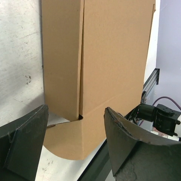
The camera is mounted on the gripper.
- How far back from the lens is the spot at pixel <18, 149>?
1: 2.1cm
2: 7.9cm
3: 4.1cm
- 2
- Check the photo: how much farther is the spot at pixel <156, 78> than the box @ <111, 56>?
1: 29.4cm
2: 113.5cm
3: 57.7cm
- 3
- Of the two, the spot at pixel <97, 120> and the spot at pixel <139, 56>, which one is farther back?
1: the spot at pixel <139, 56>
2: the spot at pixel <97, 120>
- 1
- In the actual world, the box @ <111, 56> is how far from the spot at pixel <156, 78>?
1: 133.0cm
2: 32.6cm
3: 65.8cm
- 3
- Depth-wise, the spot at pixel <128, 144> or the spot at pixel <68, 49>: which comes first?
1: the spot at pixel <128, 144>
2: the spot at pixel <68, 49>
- 1
